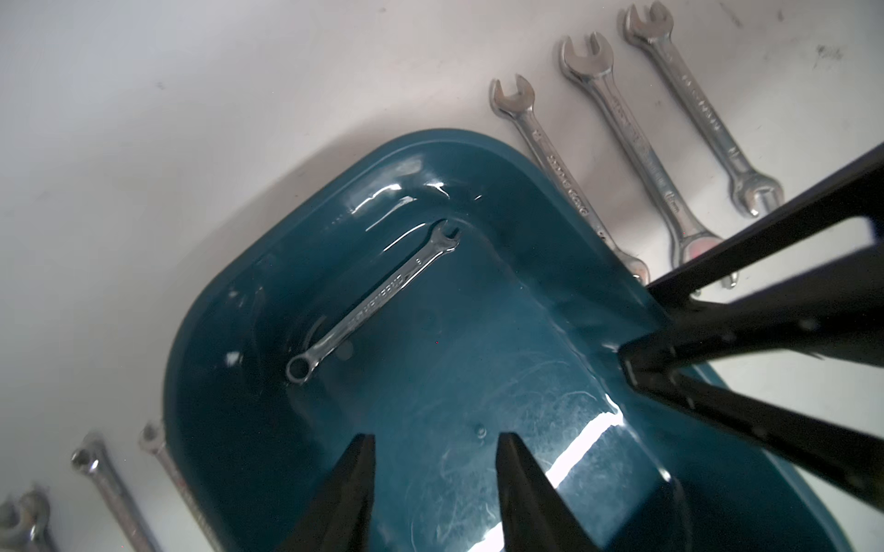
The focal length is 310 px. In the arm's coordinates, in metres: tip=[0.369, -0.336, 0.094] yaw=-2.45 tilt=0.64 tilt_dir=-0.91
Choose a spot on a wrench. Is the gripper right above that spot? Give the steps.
Wrench: pixel (373, 301)
Spot straight below the gripper: (435, 395)
Error right in the picture ≈ -0.034 m
Error up in the picture ≈ 0.048 m
Picture right, in the arm's axes = (cos(yaw), sin(yaw)) = (cos(-2.45), sin(-2.45)) = (-0.770, -0.638)
Picture up, in the arm's axes = (-sin(yaw), cos(yaw)) = (0.638, -0.770)
Move = error right × picture right + error up × picture up = -0.034 × (-0.770, -0.638) + 0.048 × (0.638, -0.770) = (0.057, -0.015) m
Goal = tip + move = (0.369, -0.336) + (0.057, -0.015) = (0.426, -0.351) m
Distance to move = √(0.057² + (-0.015)²) = 0.059 m
Lined up (within 0.02 m)? 0.059 ≥ 0.02, so no
